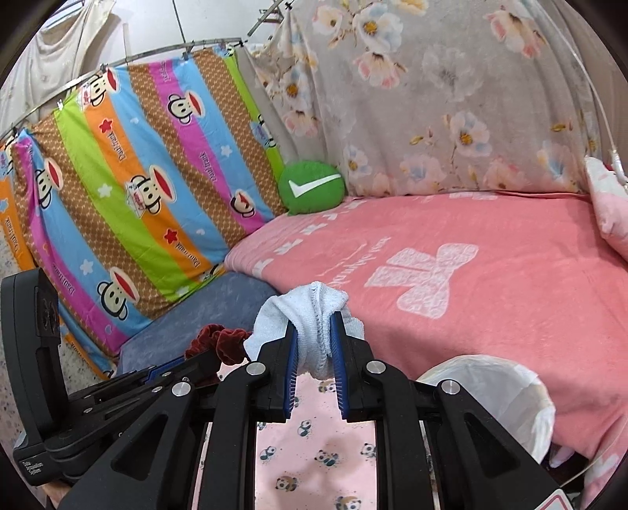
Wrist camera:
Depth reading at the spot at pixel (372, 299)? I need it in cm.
50.7
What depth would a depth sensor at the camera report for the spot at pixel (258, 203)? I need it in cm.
119.8
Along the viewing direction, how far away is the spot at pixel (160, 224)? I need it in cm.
86.0
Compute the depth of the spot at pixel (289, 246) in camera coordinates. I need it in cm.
94.9
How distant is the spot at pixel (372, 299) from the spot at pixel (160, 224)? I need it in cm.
88.2
